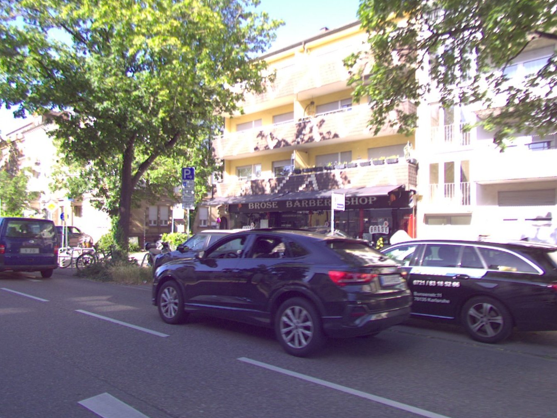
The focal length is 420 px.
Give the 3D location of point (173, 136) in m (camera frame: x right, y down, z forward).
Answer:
(-3.84, -2.61, 15.38)

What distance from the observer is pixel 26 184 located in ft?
139

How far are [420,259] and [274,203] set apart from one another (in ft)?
64.5

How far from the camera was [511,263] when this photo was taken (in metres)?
5.85

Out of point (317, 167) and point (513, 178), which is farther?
point (317, 167)

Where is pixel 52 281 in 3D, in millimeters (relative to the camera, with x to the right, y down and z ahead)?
(-6862, 2151, 12603)

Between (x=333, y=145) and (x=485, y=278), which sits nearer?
(x=485, y=278)

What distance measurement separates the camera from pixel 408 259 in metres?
4.82

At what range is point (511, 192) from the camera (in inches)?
659

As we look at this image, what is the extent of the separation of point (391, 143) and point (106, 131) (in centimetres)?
1301

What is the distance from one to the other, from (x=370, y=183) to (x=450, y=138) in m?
5.21

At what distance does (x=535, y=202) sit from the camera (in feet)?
53.0

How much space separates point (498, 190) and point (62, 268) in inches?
650

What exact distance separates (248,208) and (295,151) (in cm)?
466

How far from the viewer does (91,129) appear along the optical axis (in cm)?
1236

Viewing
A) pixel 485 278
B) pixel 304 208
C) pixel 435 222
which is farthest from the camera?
pixel 304 208

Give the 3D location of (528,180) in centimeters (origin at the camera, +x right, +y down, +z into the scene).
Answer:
(981, -110, 1633)

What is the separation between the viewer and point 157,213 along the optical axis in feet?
122

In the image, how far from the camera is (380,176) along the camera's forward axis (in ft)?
62.0

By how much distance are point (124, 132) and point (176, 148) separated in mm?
2938

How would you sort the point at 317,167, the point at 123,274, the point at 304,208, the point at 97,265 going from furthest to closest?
the point at 304,208
the point at 317,167
the point at 97,265
the point at 123,274

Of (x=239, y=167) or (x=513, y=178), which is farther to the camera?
(x=239, y=167)

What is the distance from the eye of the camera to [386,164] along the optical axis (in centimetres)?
1873
